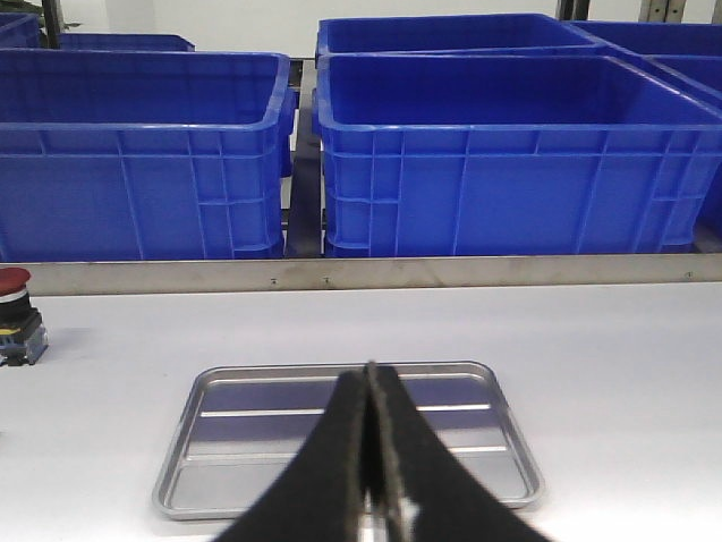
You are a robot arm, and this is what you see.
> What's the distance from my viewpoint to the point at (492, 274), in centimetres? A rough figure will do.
~61 centimetres
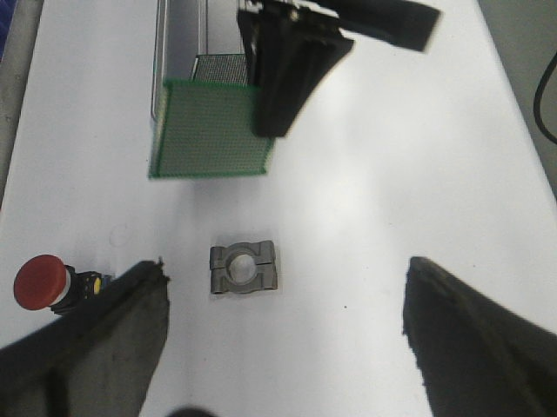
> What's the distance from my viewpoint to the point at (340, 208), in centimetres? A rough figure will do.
~35 centimetres
